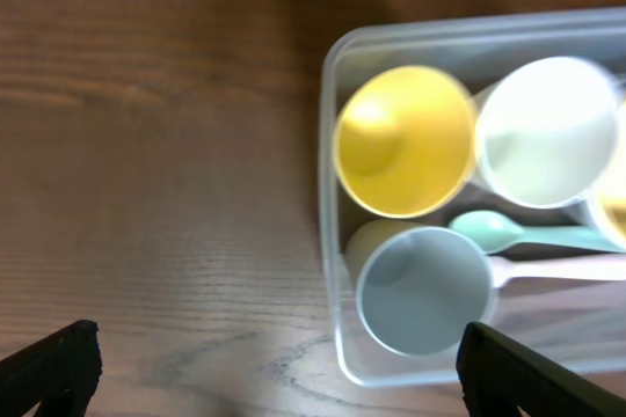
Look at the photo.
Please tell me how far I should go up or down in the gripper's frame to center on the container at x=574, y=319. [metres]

For the arm to point straight at the container at x=574, y=319, its up/down shift in the gripper's frame is 0.146 metres down.

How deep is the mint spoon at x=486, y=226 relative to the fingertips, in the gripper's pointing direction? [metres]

0.187 metres more.

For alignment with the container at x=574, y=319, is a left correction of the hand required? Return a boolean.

false

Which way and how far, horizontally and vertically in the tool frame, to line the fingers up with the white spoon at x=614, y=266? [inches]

Go 10.6 inches to the right and 3.9 inches down.

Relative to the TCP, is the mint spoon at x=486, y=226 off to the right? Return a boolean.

true

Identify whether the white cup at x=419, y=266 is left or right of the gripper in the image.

The white cup at x=419, y=266? right.

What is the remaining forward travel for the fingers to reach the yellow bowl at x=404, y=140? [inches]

It's 7.2 inches.

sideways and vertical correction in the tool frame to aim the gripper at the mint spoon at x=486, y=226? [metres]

To line the gripper up with the mint spoon at x=486, y=226 in its own frame, it should move 0.166 metres to the right and 0.069 metres down.

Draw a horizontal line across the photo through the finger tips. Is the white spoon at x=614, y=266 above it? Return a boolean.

True.

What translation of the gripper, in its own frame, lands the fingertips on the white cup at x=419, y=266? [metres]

The fingertips will meet the white cup at x=419, y=266 after a gripper-frame move of 0.106 metres to the right, 0.086 metres down and 0.157 metres forward.

